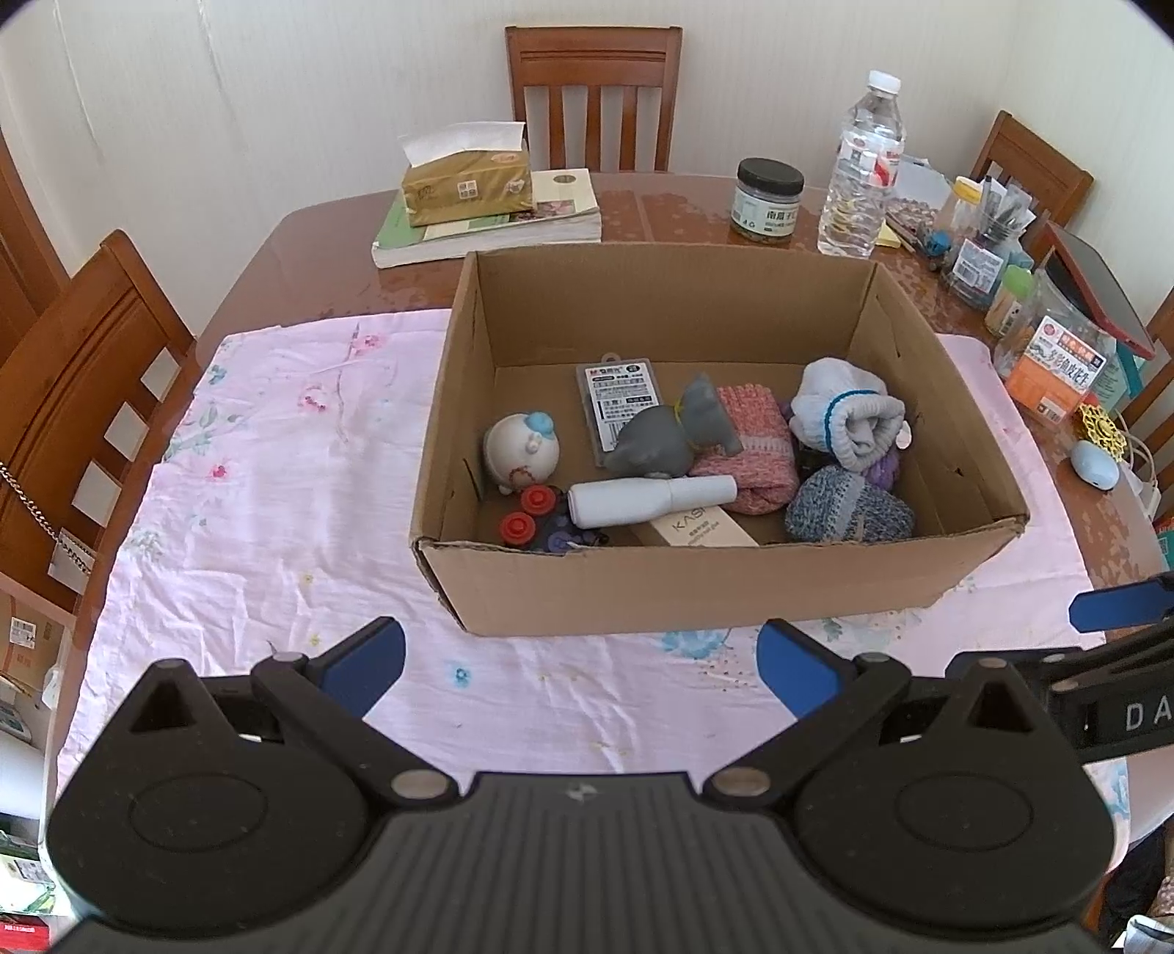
Which horizontal direction in the camera image points from the pink sock roll @ (753, 449) toward the round white doll @ (523, 449): right or left? Left
Would taping a card over the right half of the image leave the dark-lidded jar @ (768, 199) mostly uncovered? No
If you stood opposite the camera facing the lens, which side is the white sock roll @ (852, 416) on, right or left? Left
Would sliding the white sock roll @ (852, 416) rightward in the image start closing the horizontal gap to the white bottle @ (651, 500)? No
